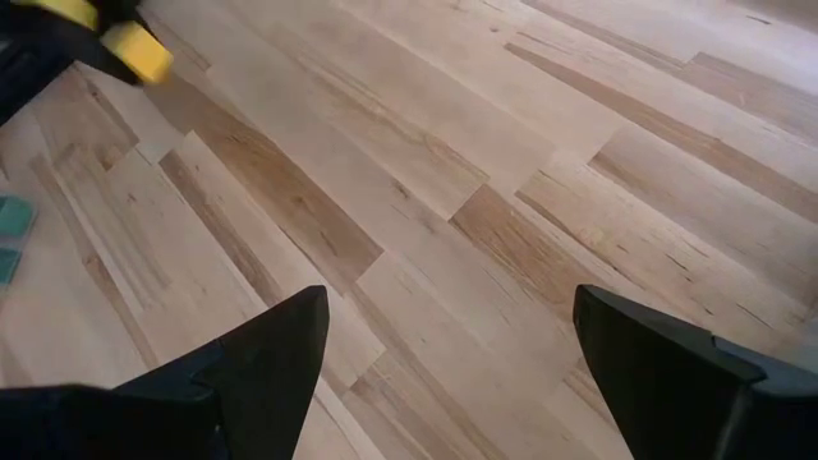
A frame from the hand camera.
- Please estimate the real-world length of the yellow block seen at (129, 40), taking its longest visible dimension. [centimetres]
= 5.4
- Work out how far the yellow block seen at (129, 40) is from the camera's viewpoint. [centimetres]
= 32.7
